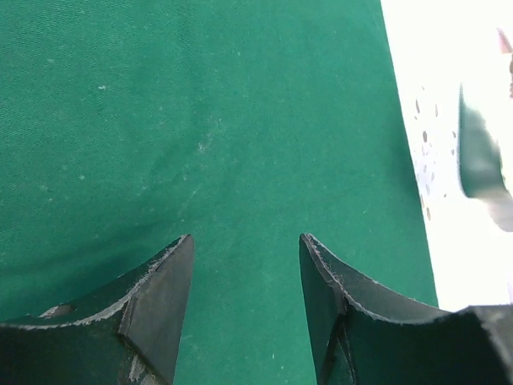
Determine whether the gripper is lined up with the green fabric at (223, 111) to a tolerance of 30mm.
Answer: Yes
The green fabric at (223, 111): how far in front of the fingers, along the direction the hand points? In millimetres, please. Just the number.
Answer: 103
